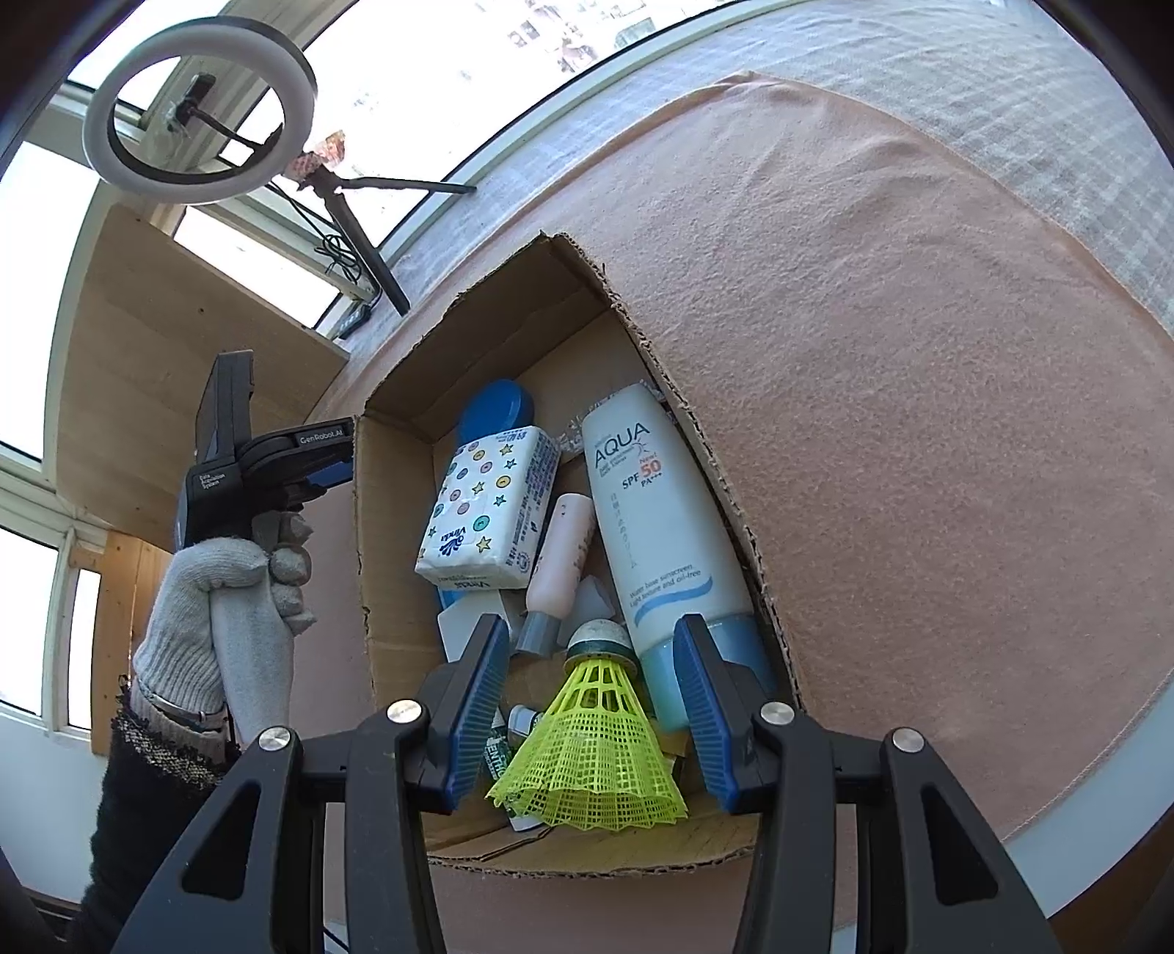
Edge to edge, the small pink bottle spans 0.02 m.
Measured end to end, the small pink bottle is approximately 0.07 m.
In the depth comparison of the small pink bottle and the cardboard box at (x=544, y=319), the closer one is the small pink bottle.
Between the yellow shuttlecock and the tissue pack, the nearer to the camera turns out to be the yellow shuttlecock.
